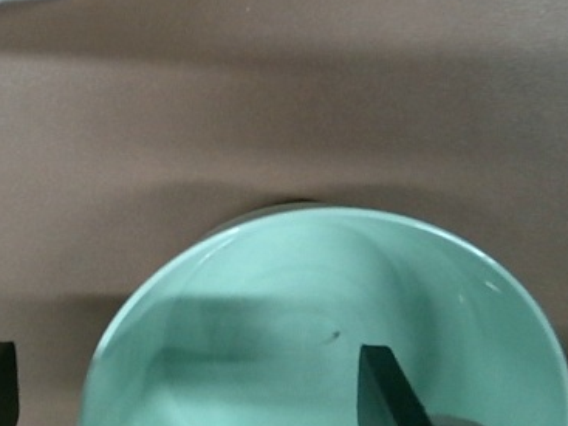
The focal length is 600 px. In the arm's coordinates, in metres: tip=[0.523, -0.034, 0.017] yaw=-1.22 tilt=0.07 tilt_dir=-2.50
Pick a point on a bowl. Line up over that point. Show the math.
Bowl: pixel (251, 383)
Spot straight below the gripper: (188, 360)
Gap right in the image ≈ 0.018 m
Gap up in the image ≈ -0.008 m
Image right, in the arm's axes = (cos(yaw), sin(yaw)) = (cos(-1.22), sin(-1.22)) = (0.344, -0.939)
Image up, in the arm's axes = (-sin(yaw), cos(yaw)) = (0.939, 0.344)
Move = gap right × image right + gap up × image up = 0.018 × (0.344, -0.939) + (-0.008) × (0.939, 0.344) = (-0.001, -0.020) m
Target = tip + move = (0.523, -0.034) + (-0.001, -0.020) = (0.522, -0.054) m
Length of the move = √((-0.001)² + (-0.020)²) = 0.02002 m
Lined up to begin with (within 0.02 m)? 0.02002 ≥ 0.02, so no
